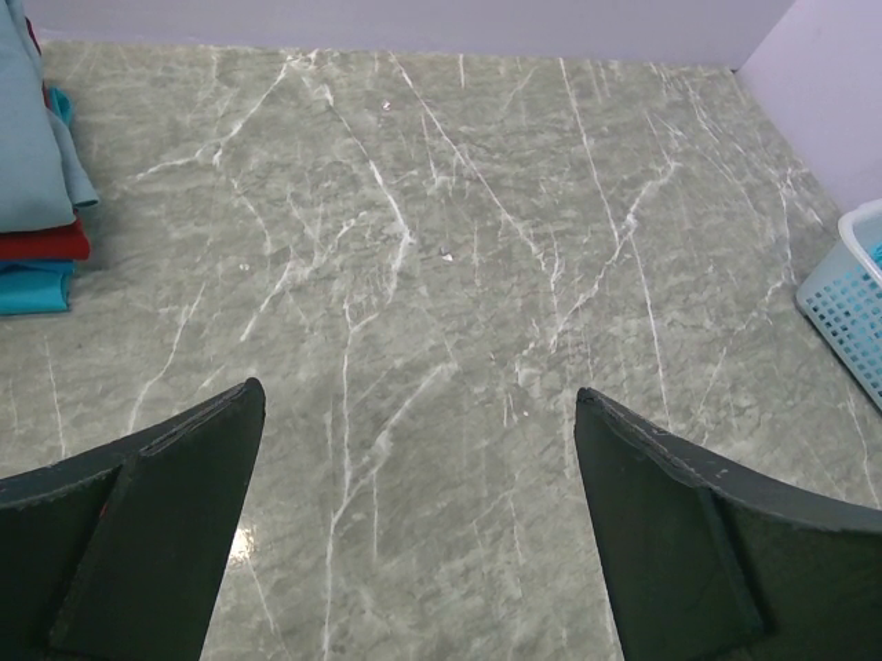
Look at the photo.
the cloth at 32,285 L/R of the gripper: Left
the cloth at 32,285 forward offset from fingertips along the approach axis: 16.9cm
